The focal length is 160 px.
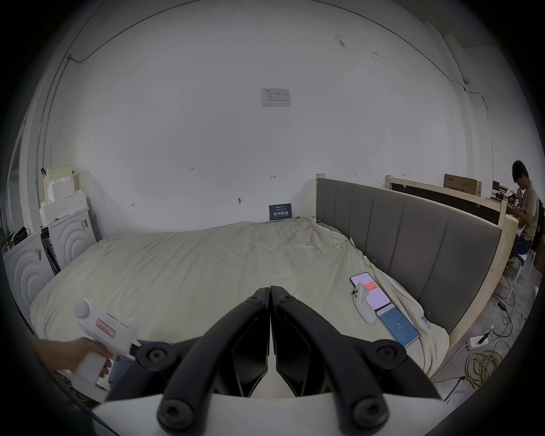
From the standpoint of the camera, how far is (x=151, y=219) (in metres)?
1.132

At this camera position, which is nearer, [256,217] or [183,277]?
[183,277]

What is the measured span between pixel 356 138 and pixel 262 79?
94.3 centimetres

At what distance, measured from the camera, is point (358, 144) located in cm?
120.7

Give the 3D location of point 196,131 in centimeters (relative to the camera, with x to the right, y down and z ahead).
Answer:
(-57.3, -64.8, 100.9)

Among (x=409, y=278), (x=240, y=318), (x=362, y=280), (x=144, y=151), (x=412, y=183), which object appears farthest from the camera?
(x=412, y=183)

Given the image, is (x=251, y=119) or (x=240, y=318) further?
(x=251, y=119)

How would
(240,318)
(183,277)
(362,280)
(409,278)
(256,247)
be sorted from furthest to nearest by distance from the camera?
(256,247) > (183,277) > (362,280) > (409,278) > (240,318)

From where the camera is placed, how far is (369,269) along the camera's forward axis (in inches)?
20.54

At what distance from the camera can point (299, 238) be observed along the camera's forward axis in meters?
0.862

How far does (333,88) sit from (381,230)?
127.7 cm

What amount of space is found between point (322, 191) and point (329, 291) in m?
0.746

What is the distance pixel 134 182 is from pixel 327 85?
1847 mm

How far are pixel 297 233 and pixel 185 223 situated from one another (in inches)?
35.17

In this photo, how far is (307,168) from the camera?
3.986 feet

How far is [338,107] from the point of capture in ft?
3.575

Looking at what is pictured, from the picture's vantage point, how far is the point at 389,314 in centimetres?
33.0

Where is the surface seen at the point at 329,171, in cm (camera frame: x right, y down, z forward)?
(46.5, -38.7, 124.7)

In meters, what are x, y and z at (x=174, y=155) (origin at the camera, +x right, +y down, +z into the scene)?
(-0.756, -0.482, 1.031)

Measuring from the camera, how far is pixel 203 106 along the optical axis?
37.59 inches

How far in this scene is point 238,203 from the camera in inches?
47.99

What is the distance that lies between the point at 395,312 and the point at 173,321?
0.666m
